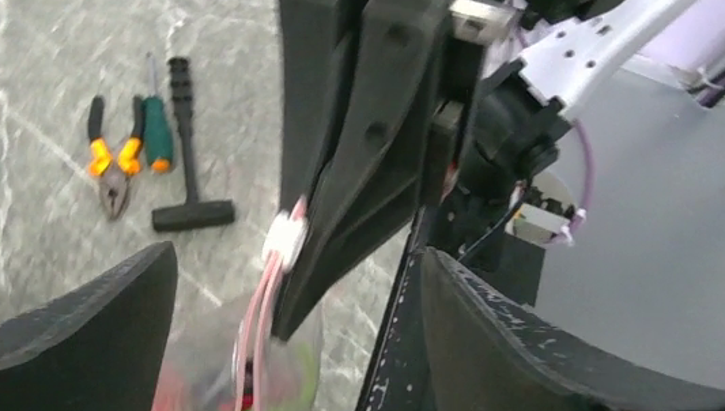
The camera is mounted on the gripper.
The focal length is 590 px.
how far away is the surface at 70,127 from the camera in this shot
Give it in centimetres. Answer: 55.6 cm
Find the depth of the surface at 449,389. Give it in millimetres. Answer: 116 mm
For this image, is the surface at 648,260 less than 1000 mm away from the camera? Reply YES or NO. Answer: YES
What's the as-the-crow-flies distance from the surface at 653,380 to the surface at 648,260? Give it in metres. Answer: 0.597 m
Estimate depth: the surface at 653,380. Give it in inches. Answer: 2.9 in
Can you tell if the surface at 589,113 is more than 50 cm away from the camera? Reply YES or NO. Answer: YES
